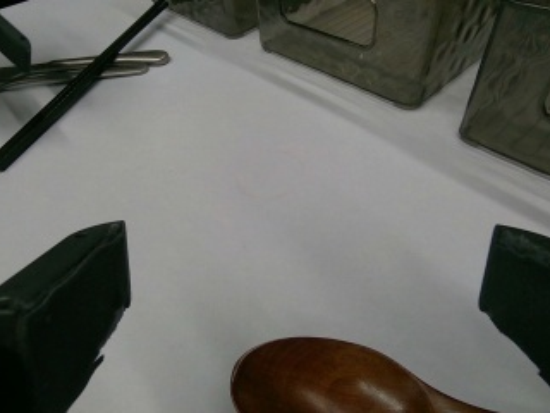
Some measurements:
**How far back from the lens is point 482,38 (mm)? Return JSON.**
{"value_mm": 253}

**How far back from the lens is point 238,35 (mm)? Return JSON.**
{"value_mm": 333}

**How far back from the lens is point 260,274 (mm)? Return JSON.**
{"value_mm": 172}

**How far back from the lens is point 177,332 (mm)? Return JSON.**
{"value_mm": 157}

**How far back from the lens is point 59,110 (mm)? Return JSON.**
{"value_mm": 276}

